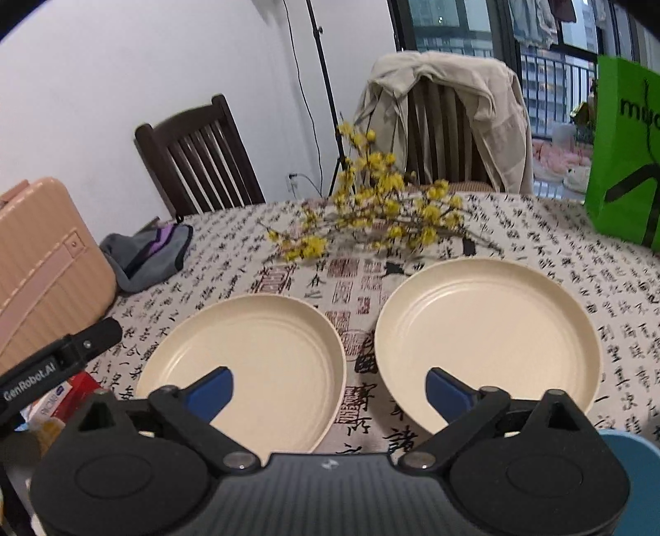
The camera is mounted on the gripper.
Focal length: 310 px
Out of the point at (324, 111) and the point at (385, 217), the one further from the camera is the point at (324, 111).
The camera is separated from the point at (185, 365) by 0.283 m.
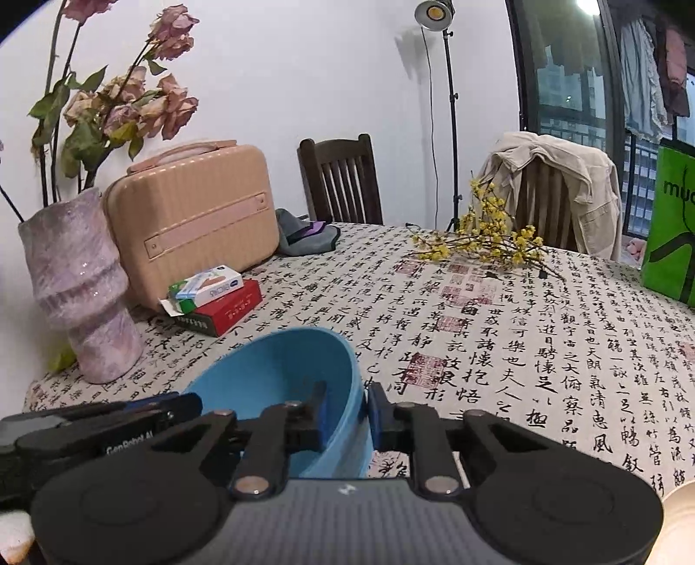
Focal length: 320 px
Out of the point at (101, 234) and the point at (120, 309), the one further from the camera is the point at (120, 309).
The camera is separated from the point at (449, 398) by 0.297 m.
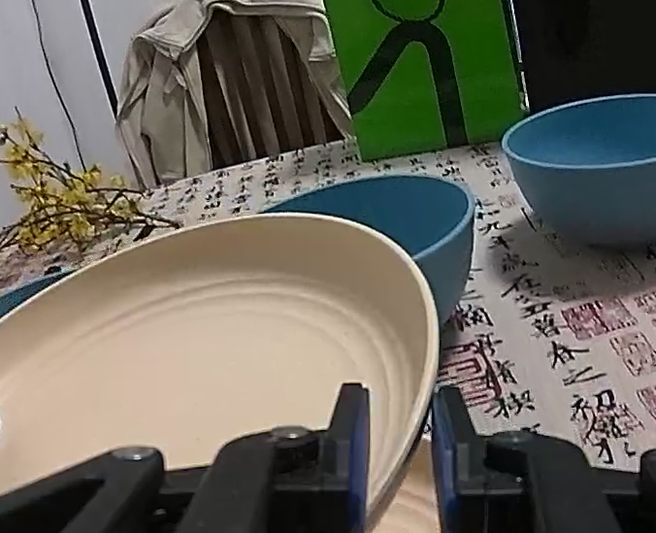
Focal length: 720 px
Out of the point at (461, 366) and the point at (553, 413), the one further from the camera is the point at (461, 366).
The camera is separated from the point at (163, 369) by 0.225 m.
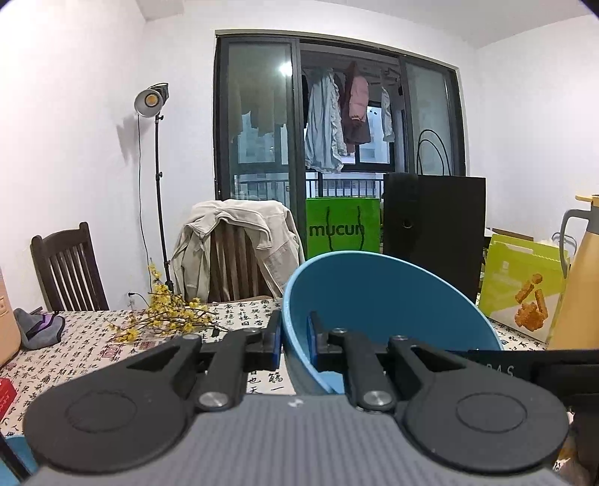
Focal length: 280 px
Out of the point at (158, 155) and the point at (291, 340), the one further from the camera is the point at (158, 155).
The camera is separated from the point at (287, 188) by 2.233 m.
